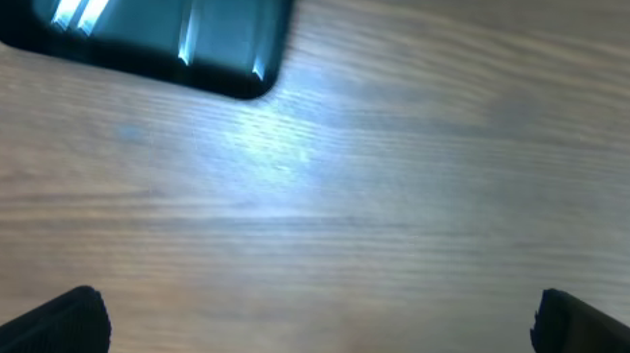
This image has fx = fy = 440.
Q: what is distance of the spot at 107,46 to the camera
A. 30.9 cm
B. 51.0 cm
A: A
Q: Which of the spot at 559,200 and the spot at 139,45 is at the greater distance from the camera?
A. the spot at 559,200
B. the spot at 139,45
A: A
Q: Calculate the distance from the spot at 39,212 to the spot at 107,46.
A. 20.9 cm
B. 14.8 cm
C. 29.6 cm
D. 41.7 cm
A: B
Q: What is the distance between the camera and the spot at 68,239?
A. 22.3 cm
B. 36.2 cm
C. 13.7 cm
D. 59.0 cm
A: B
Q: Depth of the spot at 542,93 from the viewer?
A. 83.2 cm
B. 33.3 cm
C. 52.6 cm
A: B
